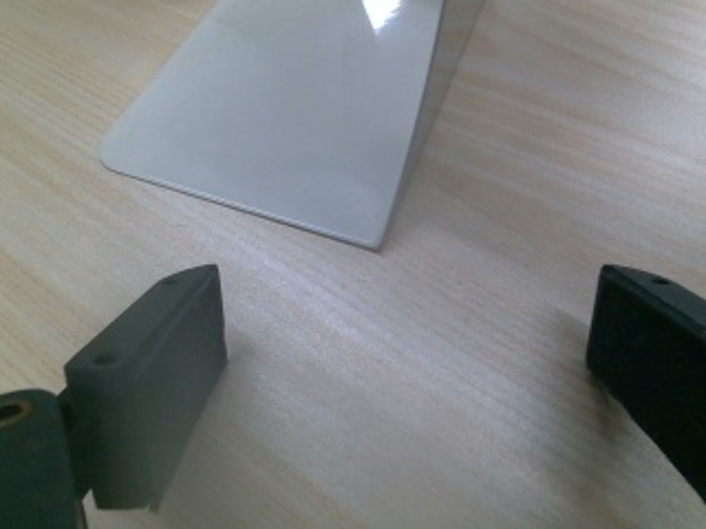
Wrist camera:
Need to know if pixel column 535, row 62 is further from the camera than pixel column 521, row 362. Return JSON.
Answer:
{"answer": true}
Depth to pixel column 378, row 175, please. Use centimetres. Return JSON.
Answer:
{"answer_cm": 12.8}
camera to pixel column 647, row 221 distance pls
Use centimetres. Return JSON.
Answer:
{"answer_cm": 12.0}
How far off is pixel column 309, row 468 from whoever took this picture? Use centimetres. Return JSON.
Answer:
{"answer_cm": 9.4}
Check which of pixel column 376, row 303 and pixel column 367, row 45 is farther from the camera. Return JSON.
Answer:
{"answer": "pixel column 367, row 45"}
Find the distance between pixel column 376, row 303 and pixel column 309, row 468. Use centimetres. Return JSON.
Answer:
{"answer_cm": 3.8}
